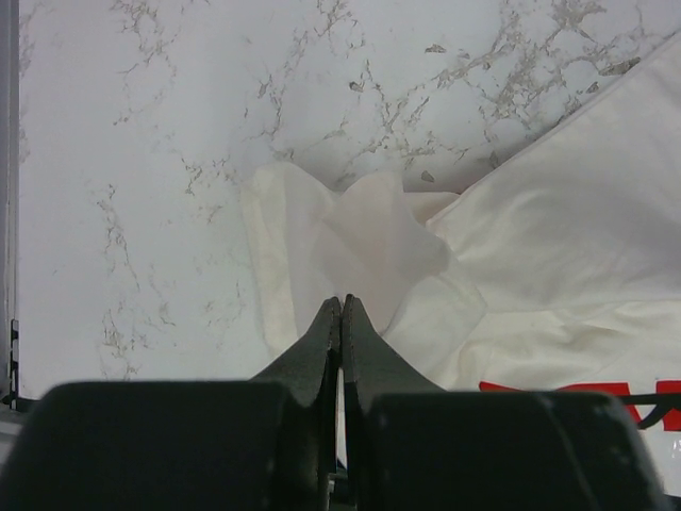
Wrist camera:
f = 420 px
Looking through the camera, the spot at x=225, y=322 is about 33.8 cm away.
Looking through the camera, the spot at x=226, y=63 is about 32.2 cm away.
The spot at x=548, y=240 has a depth from the camera of 29.6 cm.
The 3D distance between the spot at x=657, y=293 and the spot at x=404, y=163 comes to 19.9 cm.
The segment joining the spot at x=225, y=322 and the spot at x=226, y=63 has a length of 20.4 cm.
